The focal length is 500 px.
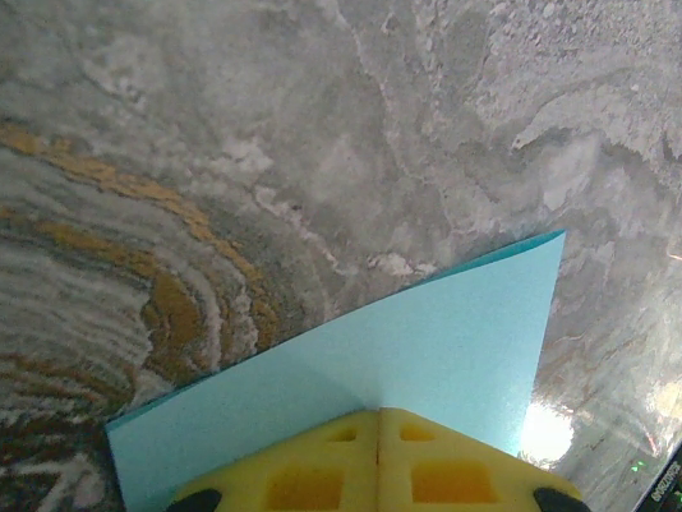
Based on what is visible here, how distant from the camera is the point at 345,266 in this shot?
0.246 feet

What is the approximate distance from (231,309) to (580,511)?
49mm

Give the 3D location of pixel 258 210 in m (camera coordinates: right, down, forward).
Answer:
(-0.010, -0.006, 0.062)

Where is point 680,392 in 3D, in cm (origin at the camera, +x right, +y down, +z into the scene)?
(21.3, 8.6, 30.3)

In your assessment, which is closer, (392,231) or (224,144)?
(224,144)

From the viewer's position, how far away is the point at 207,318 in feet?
0.20

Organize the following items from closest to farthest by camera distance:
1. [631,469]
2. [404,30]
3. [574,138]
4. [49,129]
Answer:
[49,129] < [404,30] < [574,138] < [631,469]

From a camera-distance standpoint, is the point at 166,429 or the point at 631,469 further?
the point at 631,469

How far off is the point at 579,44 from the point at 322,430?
88mm

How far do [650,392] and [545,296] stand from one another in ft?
0.58

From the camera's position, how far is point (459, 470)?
7.1cm

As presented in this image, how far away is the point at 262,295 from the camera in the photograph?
67mm

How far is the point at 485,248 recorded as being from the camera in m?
0.10

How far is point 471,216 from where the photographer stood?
0.09 meters

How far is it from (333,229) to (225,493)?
3.7cm

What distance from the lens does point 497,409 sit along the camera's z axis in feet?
0.41

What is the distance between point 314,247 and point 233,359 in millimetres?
19

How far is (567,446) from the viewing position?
0.595 feet

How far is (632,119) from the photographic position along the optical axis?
12.4 centimetres

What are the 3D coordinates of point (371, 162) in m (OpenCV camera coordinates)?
(0.004, -0.013, 0.071)

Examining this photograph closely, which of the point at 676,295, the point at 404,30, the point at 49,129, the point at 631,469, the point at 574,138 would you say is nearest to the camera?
the point at 49,129

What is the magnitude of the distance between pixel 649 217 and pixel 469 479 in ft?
0.42

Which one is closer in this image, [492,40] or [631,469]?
[492,40]
